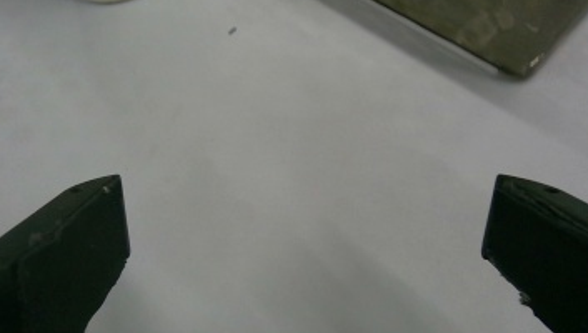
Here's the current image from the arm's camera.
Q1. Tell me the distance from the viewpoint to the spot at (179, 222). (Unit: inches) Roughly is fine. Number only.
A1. 6

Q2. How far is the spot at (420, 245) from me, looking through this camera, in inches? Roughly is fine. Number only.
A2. 6

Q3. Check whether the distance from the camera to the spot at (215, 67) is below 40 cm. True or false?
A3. true

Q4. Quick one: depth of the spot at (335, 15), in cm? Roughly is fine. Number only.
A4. 21

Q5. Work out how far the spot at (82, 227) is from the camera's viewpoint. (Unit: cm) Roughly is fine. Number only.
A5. 7

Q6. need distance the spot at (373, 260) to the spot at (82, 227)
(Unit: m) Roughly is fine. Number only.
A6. 0.10

